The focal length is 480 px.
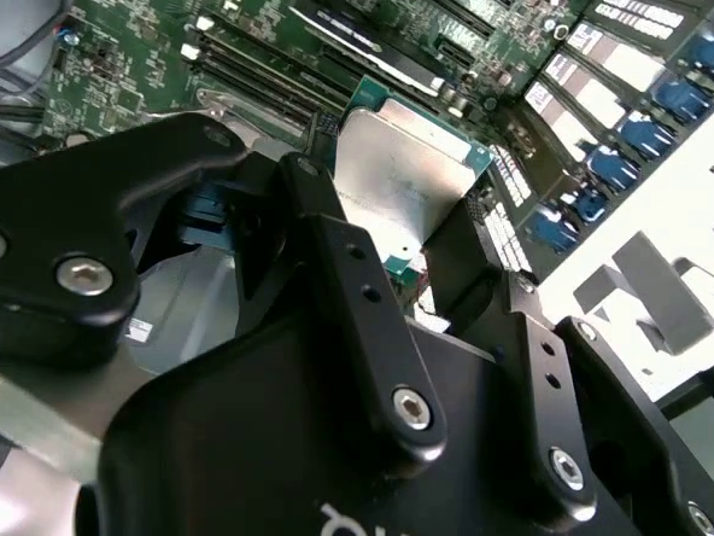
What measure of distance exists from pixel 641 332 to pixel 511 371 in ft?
1.530

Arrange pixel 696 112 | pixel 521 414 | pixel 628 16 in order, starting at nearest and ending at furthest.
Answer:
1. pixel 521 414
2. pixel 696 112
3. pixel 628 16

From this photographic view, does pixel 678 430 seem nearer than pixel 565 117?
No

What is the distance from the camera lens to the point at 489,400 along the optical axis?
0.089 metres

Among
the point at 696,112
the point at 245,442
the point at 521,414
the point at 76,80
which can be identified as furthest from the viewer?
the point at 76,80

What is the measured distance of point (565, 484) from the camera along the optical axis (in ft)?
0.234

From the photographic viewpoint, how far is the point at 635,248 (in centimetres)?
37.6

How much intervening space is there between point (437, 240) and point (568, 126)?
15.3 centimetres

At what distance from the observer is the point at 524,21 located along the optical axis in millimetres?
298

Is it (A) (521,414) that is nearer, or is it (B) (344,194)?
(A) (521,414)

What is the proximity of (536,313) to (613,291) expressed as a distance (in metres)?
0.327

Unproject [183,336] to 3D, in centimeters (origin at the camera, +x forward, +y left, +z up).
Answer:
(33.1, 12.0, -4.7)

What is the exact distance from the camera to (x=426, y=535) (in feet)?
0.203

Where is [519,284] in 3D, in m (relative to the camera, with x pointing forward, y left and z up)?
(0.128, -0.043, -0.004)

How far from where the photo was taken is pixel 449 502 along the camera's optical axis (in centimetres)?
6.7

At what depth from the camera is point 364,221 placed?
158mm

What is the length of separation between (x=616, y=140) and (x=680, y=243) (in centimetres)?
24.5

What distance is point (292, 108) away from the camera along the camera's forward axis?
33.4 centimetres

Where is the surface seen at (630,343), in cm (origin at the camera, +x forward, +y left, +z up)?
(49.5, -28.5, -7.9)

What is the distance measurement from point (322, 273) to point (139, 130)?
4.8 cm

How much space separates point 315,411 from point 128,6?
12.76 inches

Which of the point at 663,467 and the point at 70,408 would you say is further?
the point at 663,467

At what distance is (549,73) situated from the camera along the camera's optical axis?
30.5cm
